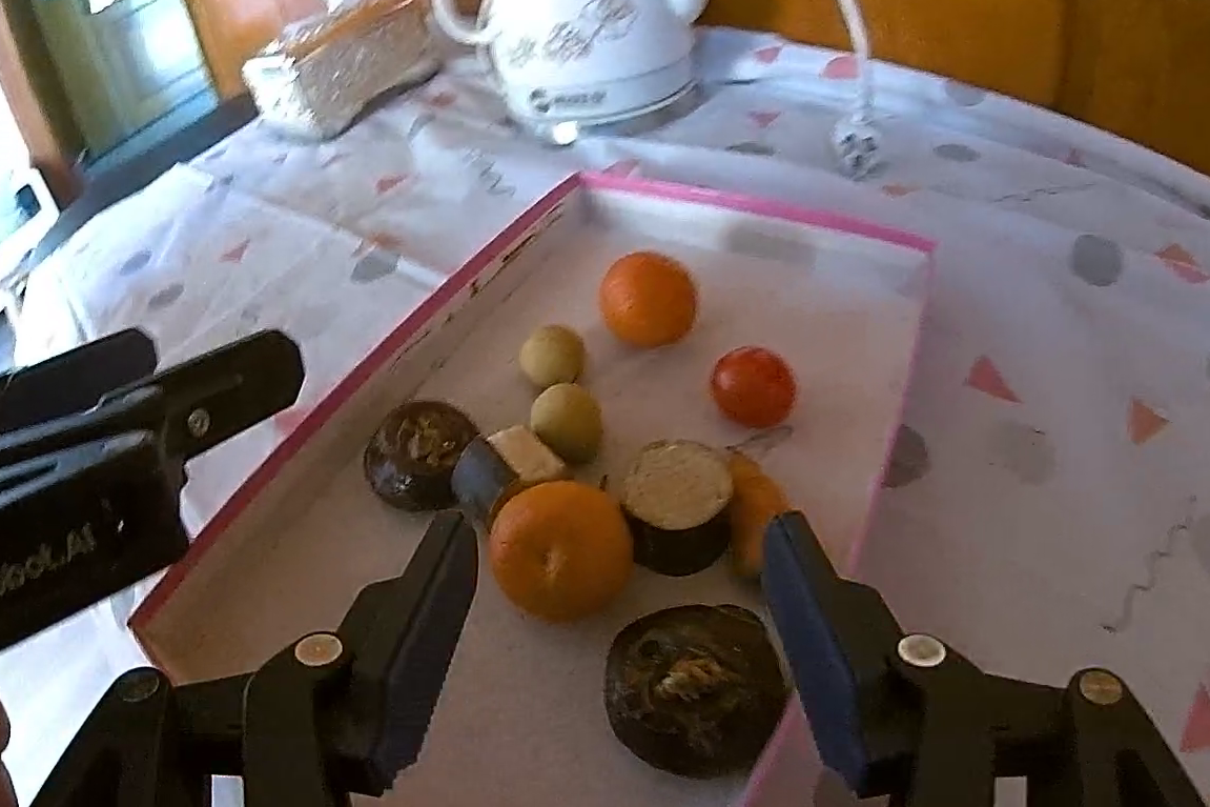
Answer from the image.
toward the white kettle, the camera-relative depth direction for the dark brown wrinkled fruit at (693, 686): farther
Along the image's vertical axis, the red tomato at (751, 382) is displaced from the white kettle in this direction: down.
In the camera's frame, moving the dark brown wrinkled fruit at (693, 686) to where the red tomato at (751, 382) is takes 0.028 meters right, 0.069 meters up and 0.079 meters forward.
